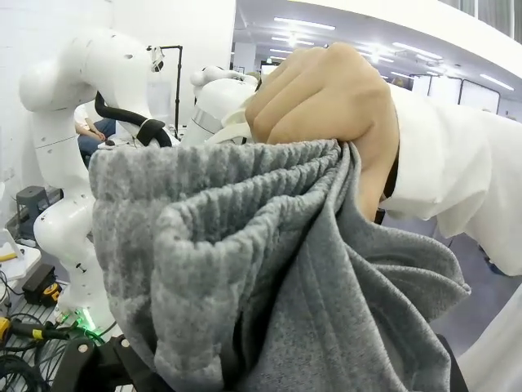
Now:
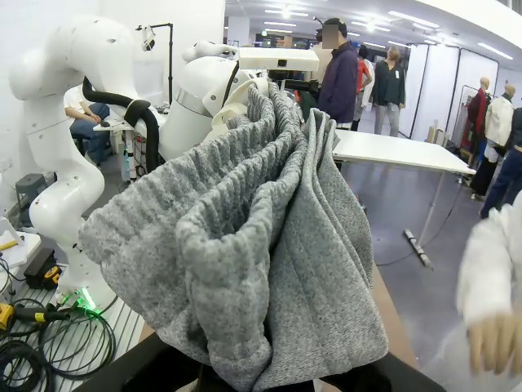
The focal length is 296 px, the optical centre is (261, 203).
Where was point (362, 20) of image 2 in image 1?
[367, 51]
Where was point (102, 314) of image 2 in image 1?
[102, 336]
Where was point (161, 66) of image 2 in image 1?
[169, 89]
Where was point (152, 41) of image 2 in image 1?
[161, 62]
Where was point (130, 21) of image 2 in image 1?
[139, 41]
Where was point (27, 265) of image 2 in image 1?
[26, 279]
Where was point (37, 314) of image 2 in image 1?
[34, 331]
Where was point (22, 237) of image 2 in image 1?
[22, 250]
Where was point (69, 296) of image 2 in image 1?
[69, 315]
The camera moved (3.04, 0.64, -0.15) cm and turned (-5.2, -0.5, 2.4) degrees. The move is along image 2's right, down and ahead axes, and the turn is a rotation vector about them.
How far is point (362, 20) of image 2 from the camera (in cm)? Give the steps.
Same point in image 1: (367, 51)
Lens distortion: too large to triangulate
Depth ~ 514.8 cm
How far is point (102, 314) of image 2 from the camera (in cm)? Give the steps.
Same point in image 1: (102, 336)
Lens distortion: too large to triangulate
Depth ~ 72.1 cm
